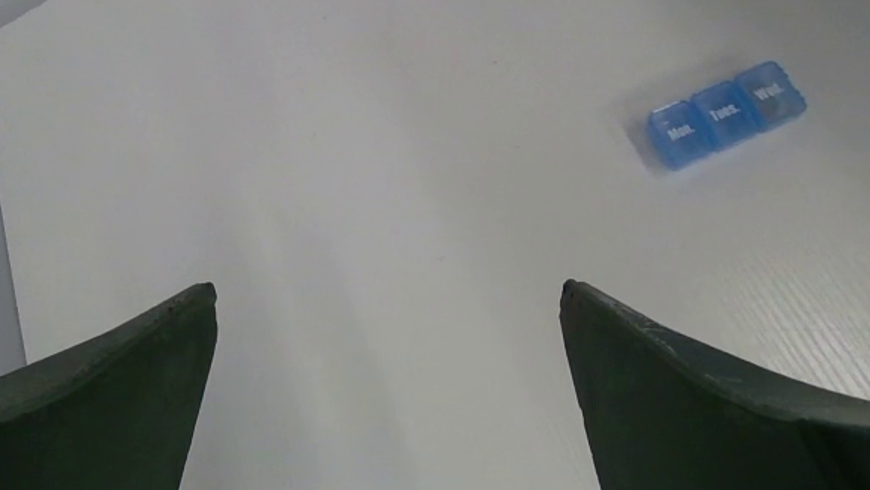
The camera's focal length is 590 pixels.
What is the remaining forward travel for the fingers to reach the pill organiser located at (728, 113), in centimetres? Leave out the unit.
20.2
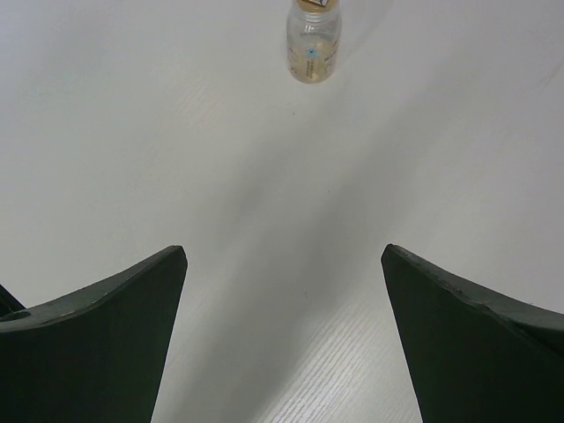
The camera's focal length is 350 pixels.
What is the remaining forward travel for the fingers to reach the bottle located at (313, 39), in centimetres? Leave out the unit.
23.1
